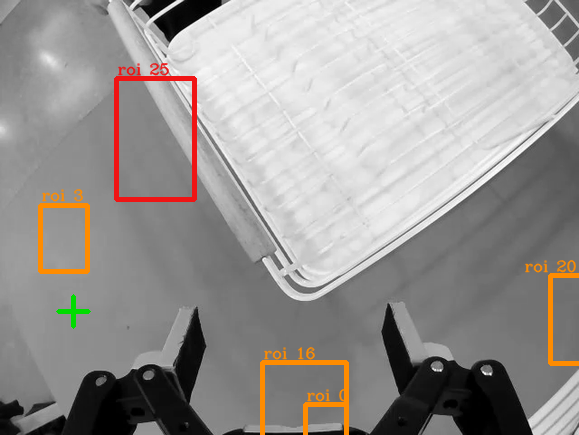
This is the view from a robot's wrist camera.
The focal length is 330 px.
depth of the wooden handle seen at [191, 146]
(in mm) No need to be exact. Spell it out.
One hundred seventy-five millimetres.
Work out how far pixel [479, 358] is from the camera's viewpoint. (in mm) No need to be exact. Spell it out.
Two hundred sixty-four millimetres.
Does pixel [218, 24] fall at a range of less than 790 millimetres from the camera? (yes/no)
Yes.
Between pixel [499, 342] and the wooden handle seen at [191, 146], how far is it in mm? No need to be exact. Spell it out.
Three hundred twenty-one millimetres.
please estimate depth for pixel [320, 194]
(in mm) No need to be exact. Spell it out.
Two hundred ninety-eight millimetres.
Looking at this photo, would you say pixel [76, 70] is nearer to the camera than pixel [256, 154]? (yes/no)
No.
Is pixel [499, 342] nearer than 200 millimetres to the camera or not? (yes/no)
No.
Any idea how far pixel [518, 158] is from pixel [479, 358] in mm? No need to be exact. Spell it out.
Two hundred seven millimetres.
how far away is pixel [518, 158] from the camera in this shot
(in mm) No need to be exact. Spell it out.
Two hundred seventy-nine millimetres.
